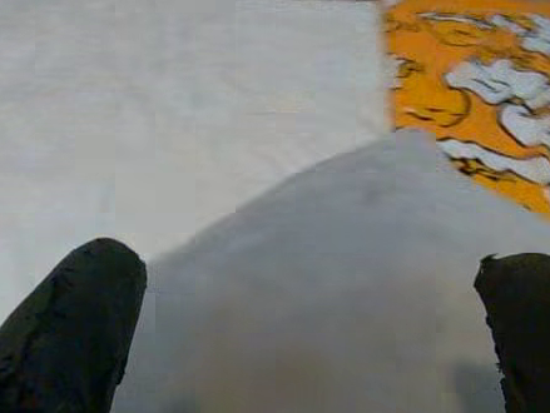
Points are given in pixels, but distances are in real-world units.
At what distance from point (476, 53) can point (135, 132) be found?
530mm

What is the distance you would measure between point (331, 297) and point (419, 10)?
872 mm

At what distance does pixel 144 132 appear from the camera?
52.2 cm

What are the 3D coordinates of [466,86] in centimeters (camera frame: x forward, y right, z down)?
(66.1, 24.6, -15.3)

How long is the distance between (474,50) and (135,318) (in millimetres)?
798

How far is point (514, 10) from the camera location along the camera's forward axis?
974 millimetres

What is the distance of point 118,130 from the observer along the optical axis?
51.9cm

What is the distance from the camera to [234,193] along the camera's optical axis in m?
0.447

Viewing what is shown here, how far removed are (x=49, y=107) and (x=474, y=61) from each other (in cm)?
57.0

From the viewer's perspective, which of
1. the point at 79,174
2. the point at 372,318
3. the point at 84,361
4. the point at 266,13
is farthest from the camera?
the point at 266,13

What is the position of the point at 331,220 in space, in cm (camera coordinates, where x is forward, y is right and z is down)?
(20.0, 2.2, 0.6)

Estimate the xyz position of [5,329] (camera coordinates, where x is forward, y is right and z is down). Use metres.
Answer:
(0.069, -0.037, 0.017)

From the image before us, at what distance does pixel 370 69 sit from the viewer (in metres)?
0.711

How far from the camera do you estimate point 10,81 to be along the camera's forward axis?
58.2cm

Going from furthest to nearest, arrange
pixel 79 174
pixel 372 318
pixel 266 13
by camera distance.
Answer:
pixel 266 13
pixel 79 174
pixel 372 318

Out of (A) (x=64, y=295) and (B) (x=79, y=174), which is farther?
(B) (x=79, y=174)

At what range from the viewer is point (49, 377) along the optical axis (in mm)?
64

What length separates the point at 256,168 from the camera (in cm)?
48.6

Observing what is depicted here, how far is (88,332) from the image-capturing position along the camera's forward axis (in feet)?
0.241

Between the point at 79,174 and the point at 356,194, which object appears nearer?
the point at 356,194

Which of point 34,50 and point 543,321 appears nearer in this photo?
point 543,321

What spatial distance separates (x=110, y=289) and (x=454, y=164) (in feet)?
1.524

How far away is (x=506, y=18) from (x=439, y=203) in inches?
34.32
